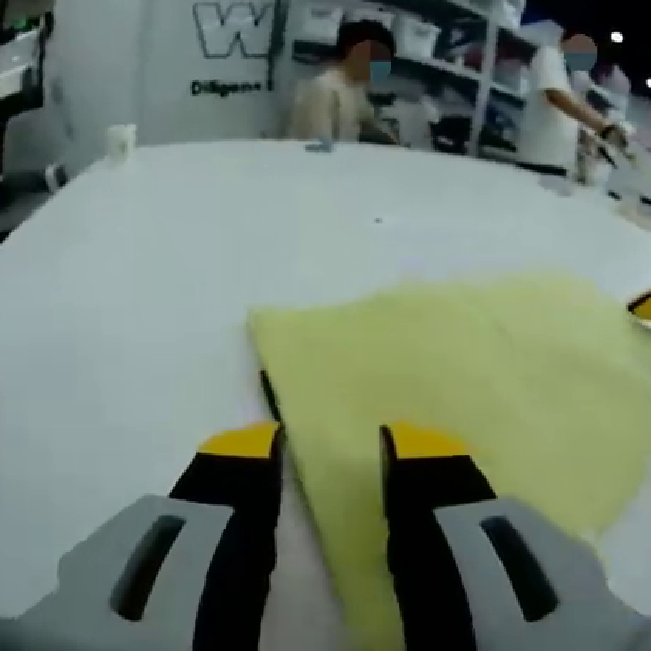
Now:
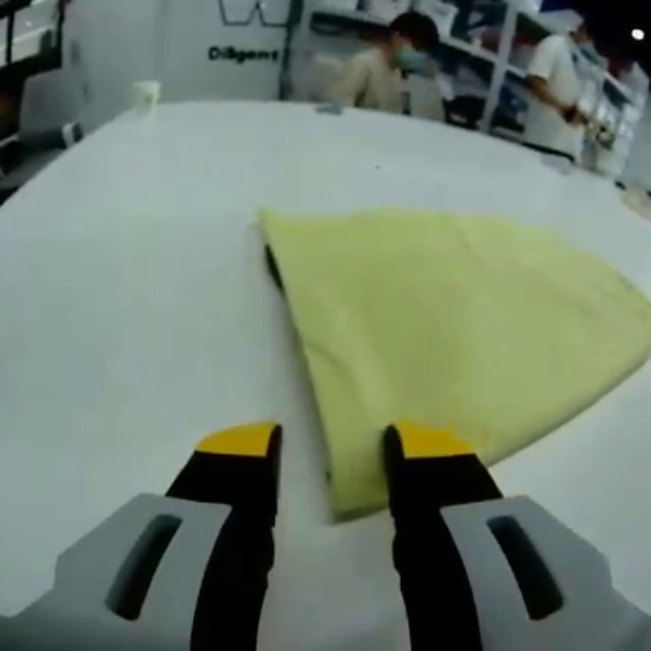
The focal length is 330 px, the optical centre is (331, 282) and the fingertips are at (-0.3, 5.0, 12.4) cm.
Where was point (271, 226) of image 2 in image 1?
[266, 340]
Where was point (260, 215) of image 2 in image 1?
[253, 319]
